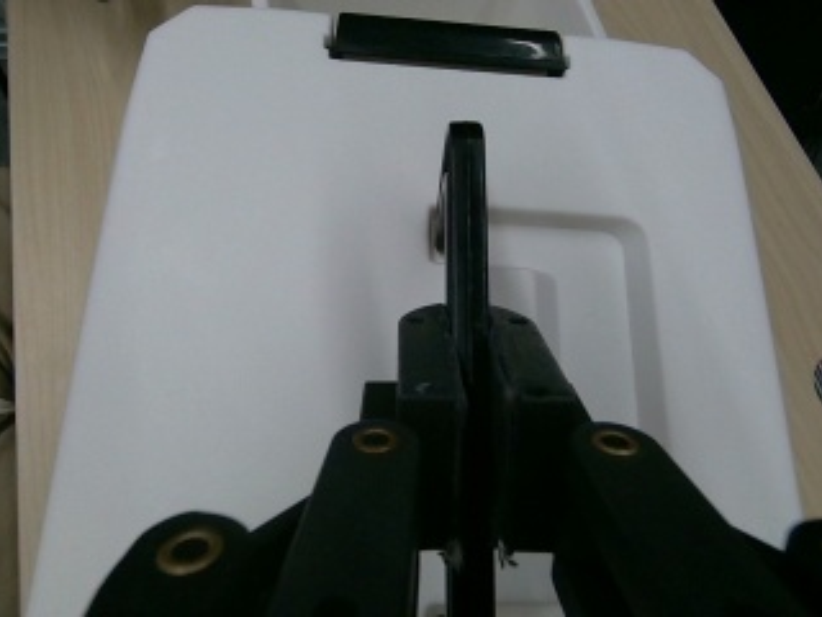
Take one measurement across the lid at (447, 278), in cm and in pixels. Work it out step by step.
Physical size ≈ 17.0 cm
Endpoints: (85, 317), (752, 247)
Size in the image = sqrt((752 - 85)^2 + (317 - 247)^2) = 671 px
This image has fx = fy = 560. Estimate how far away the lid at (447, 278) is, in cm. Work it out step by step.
Distance = focal length * physical size / size in the image = 560 * 17.0 / 671 = 14.2 cm
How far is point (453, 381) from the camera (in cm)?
8.1
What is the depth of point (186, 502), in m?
0.11
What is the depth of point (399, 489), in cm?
6.3
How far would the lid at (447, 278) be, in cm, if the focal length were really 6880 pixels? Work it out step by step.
Distance = focal length * physical size / size in the image = 6880 * 17.0 / 671 = 174.3 cm
